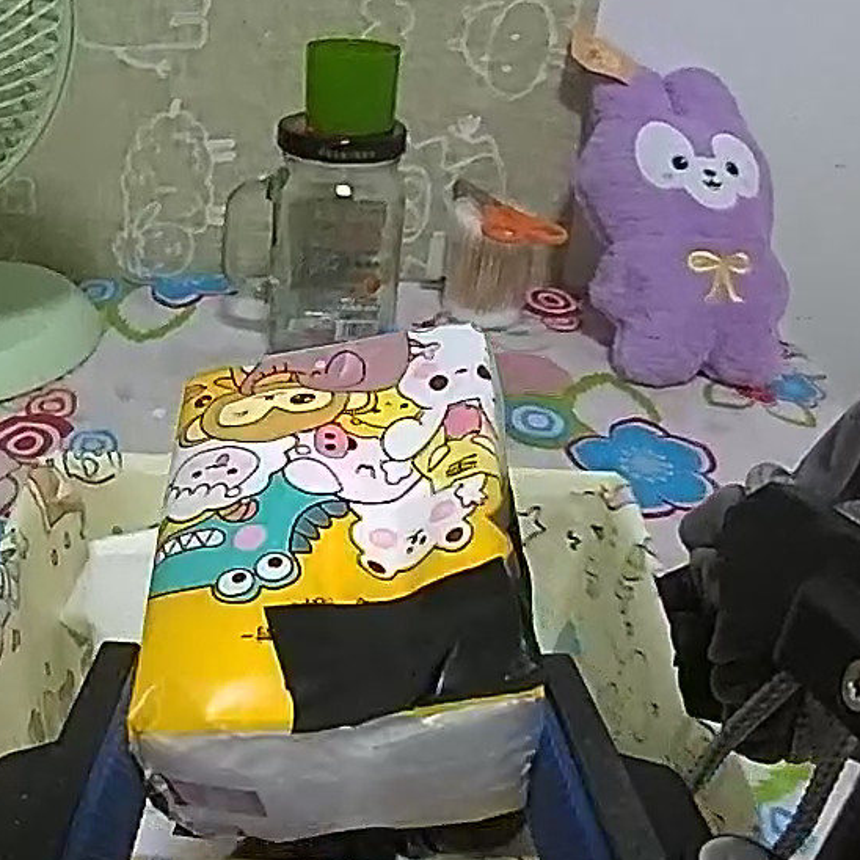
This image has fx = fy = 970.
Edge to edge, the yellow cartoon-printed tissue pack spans 4.6 cm.
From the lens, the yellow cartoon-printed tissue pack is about 10.8 cm away.
